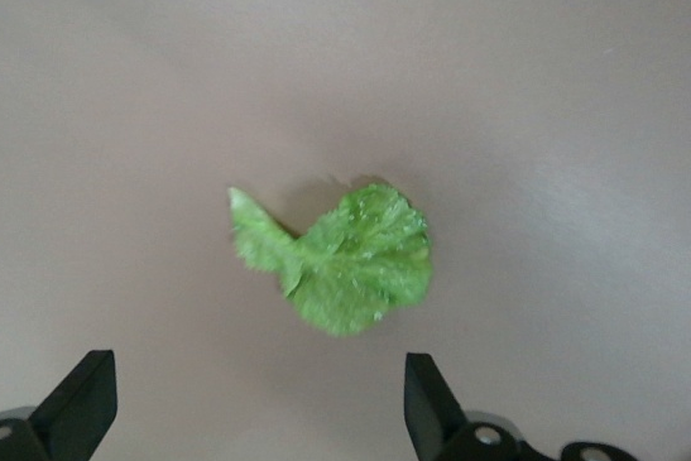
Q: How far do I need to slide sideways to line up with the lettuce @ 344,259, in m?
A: right by 0.051 m
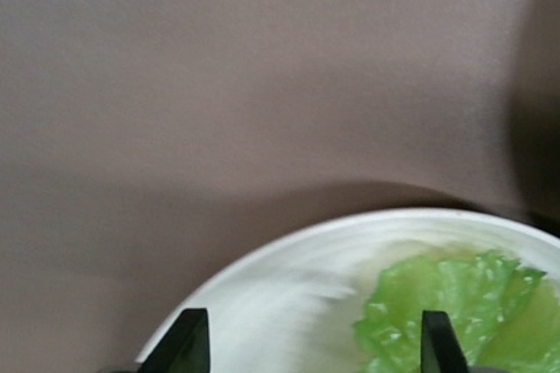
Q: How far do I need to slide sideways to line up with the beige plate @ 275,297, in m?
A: left by 0.017 m
